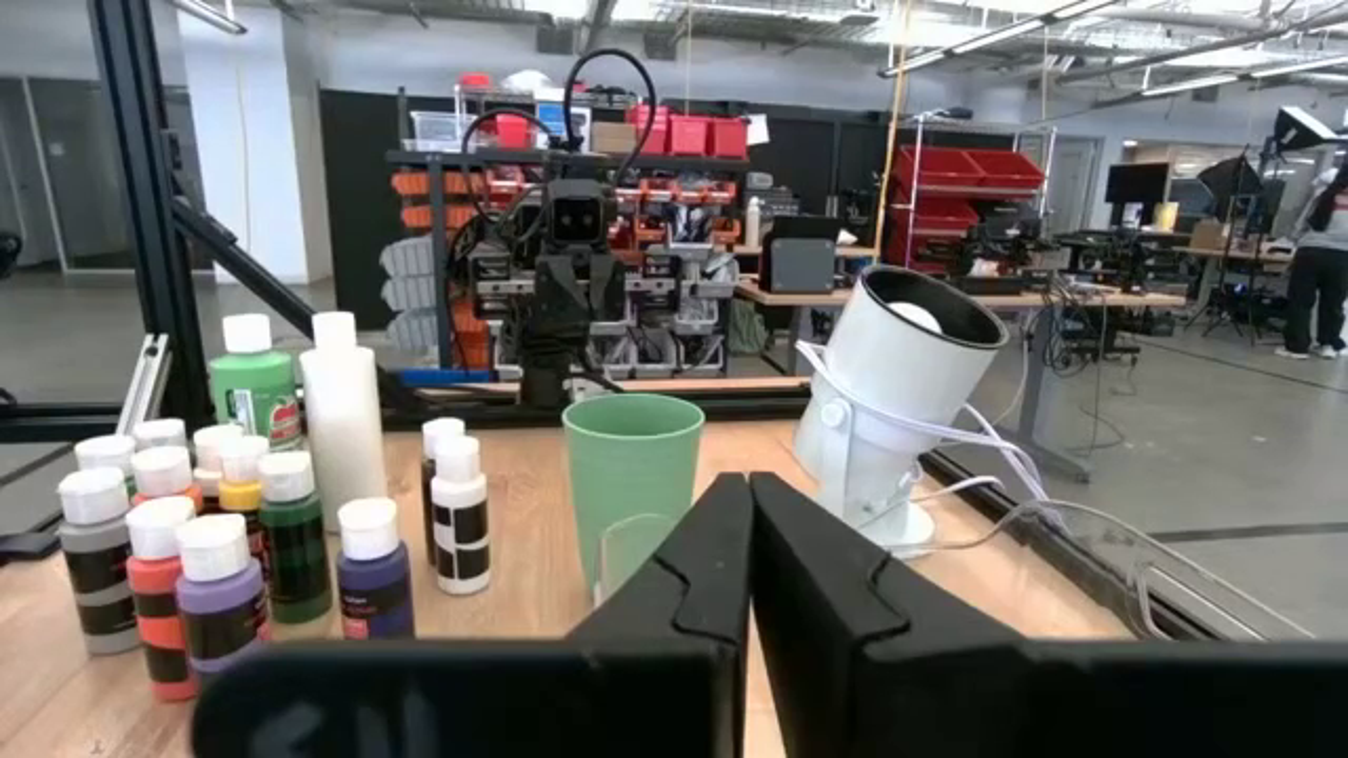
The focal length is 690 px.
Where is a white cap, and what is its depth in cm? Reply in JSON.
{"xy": [91, 491], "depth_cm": 35.6}
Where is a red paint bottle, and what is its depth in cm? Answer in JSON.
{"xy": [161, 514], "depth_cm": 32.9}
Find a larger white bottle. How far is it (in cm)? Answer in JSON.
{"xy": [344, 424], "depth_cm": 49.0}
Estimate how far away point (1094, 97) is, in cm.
489.8
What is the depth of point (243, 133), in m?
3.802
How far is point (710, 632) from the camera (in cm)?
5.9
